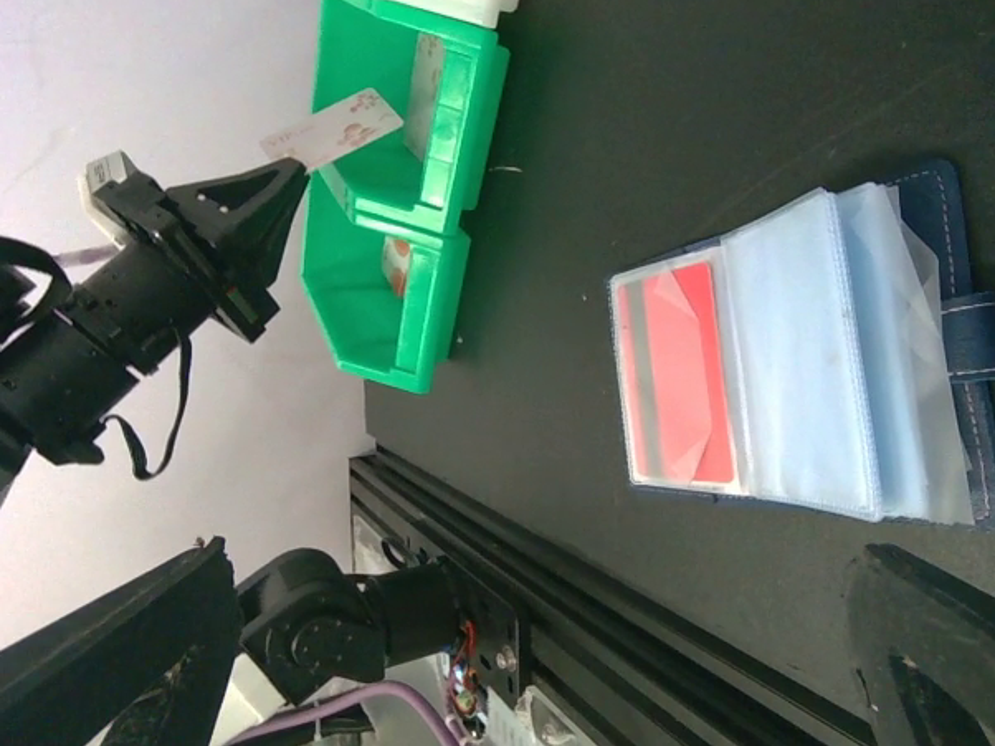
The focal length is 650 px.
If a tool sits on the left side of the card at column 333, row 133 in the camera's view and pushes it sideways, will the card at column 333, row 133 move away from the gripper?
no
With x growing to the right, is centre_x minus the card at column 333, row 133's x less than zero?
no
